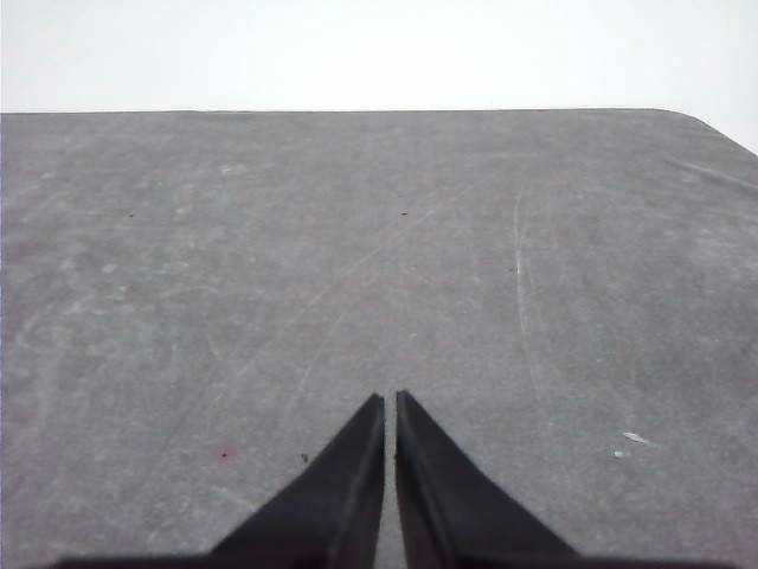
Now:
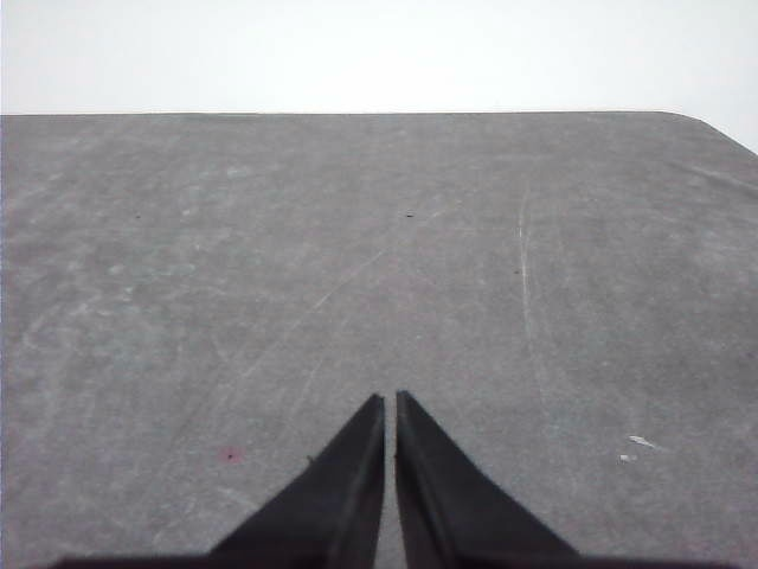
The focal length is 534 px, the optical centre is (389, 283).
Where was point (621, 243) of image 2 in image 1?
[615, 240]
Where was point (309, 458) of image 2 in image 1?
[304, 456]
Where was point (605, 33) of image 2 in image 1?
[600, 31]
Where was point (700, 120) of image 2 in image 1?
[695, 117]
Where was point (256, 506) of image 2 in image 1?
[251, 505]
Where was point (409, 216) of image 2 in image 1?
[403, 214]
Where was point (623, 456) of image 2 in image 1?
[617, 453]
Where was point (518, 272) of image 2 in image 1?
[512, 269]
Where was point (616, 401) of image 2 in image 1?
[610, 398]
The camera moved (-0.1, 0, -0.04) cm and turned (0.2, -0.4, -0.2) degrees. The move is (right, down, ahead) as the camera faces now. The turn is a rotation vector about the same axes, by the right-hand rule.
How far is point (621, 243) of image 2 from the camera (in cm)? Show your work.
Match in image 1: (615, 240)
Lens distortion: small
Without the rotation = (615, 240) rotated by (-0.2, 0.4, 0.2) degrees = (619, 243)
Shift in x = 619 - 621 = -2 px, too small to triangulate
Estimated depth ≈ 41.6 cm
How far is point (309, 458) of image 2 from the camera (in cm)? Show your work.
Match in image 1: (304, 456)
Lens distortion: small
Without the rotation = (304, 456) rotated by (-0.2, 0.4, 0.2) degrees = (307, 458)
Shift in x = 307 - 309 = -2 px, too small to triangulate
Estimated depth ≈ 24.9 cm
